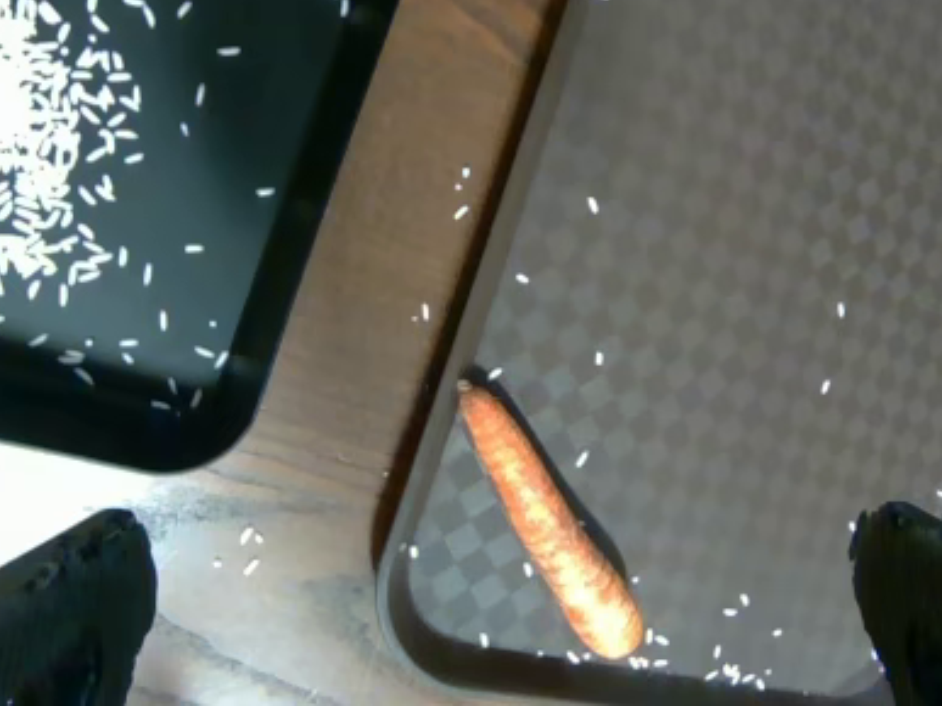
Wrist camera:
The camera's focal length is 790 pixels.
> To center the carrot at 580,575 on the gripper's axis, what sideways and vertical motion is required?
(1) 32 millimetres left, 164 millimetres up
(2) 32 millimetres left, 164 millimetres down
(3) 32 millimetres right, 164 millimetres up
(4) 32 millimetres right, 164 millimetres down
(4) 32 millimetres right, 164 millimetres down
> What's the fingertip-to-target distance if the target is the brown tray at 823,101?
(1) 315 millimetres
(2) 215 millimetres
(1) 315 millimetres
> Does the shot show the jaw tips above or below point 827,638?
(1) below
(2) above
(2) above
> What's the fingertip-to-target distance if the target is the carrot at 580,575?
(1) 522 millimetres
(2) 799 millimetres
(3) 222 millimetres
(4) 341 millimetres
(3) 222 millimetres
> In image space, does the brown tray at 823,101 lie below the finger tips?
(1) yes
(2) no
(2) no
